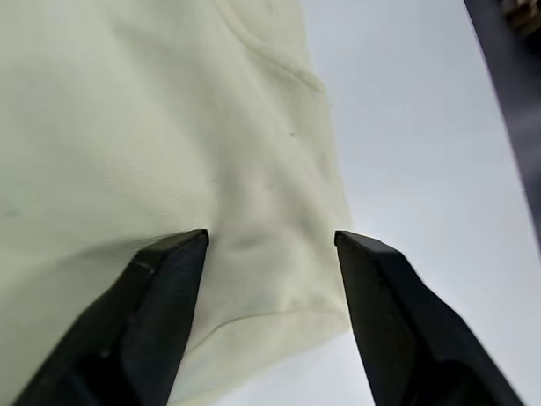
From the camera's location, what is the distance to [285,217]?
0.390 feet

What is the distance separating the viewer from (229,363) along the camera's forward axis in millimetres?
96

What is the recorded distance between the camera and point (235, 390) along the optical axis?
0.10 meters

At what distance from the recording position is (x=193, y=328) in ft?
0.30

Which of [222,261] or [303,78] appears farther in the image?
[303,78]

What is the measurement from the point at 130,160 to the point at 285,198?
0.06 metres

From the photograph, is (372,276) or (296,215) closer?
(372,276)

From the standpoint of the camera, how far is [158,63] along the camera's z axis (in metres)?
0.10

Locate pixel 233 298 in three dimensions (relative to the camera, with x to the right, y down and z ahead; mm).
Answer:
(-14, 37, 101)

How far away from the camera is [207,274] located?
0.10m

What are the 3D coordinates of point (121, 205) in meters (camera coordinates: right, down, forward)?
(-0.047, 0.001, 0.085)

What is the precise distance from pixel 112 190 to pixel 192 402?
76mm

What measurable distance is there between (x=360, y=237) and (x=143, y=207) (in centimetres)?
7.2

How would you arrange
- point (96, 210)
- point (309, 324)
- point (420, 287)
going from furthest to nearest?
point (309, 324)
point (96, 210)
point (420, 287)

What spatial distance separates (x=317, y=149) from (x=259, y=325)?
0.307 feet

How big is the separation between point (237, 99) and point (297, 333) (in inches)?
4.05

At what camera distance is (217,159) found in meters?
0.11

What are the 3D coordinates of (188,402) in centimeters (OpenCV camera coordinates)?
(-2.8, 6.7, 8.7)

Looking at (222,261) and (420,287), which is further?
(222,261)

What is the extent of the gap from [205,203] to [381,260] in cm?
6.6

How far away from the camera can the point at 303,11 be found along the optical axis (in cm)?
16.2

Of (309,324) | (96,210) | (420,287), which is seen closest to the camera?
(420,287)

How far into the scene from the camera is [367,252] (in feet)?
0.24
